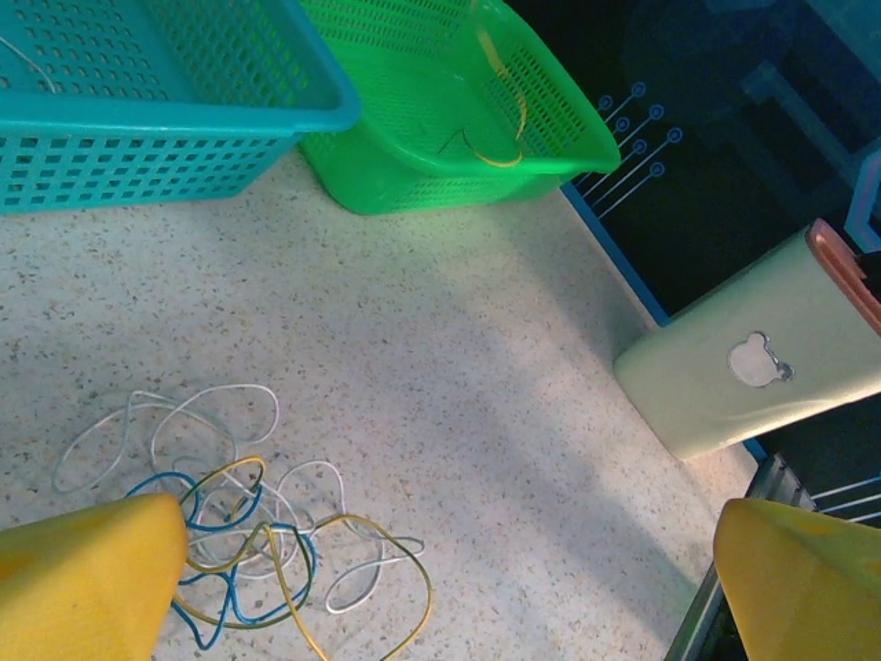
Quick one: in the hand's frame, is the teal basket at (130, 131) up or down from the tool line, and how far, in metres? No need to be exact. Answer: In the gripper's frame, the vertical correction needed to align with the teal basket at (130, 131) is 0.05 metres up.
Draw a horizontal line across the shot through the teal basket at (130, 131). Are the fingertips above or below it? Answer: In the shot, the fingertips are below the teal basket at (130, 131).
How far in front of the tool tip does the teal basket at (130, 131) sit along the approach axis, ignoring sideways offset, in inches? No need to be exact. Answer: The forward offset of the teal basket at (130, 131) from the gripper's fingertips along the gripper's pointing direction is 6 inches.
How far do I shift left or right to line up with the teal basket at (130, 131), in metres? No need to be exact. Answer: Relative to the jaws, the side-to-side position of the teal basket at (130, 131) is 0.13 metres to the left.
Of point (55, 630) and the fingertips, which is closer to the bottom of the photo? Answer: Point (55, 630) is nearer the bottom of the photo than the fingertips.
